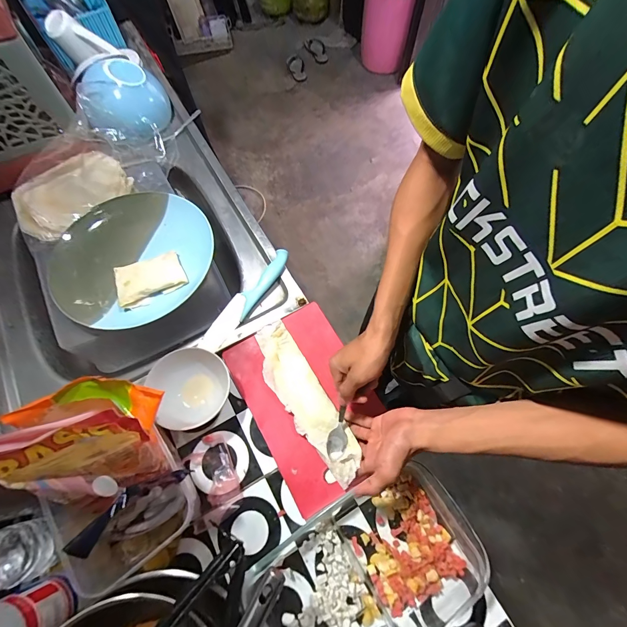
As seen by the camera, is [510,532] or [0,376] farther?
[510,532]

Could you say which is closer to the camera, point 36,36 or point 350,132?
point 36,36

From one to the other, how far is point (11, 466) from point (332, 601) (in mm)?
394

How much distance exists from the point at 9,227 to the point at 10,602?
2.014ft

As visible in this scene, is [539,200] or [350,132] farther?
[350,132]

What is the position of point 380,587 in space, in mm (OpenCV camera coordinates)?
(87, 354, 409)

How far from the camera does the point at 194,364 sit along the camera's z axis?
479 mm

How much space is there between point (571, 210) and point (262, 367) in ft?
1.387

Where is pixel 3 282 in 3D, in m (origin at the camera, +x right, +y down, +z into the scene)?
(-0.542, -0.055, 0.552)

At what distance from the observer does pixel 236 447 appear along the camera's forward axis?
480 millimetres

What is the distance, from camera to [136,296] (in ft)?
1.640

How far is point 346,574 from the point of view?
409mm

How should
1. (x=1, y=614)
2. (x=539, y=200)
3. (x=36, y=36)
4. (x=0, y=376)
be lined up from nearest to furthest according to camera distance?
(x=539, y=200), (x=1, y=614), (x=0, y=376), (x=36, y=36)

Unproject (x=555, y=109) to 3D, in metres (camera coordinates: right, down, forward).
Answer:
(0.158, -0.133, 0.206)

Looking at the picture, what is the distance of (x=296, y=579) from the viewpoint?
0.417 metres

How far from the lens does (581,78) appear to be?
0.621 feet

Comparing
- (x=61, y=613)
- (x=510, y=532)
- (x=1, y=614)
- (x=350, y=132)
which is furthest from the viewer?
(x=350, y=132)

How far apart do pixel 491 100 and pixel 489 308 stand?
0.183m

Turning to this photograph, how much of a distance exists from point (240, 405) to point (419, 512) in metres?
0.300

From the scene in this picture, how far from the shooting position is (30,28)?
59.4 centimetres

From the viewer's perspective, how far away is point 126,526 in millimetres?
401

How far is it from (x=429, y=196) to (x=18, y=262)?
2.352ft

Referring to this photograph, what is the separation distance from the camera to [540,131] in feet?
0.716
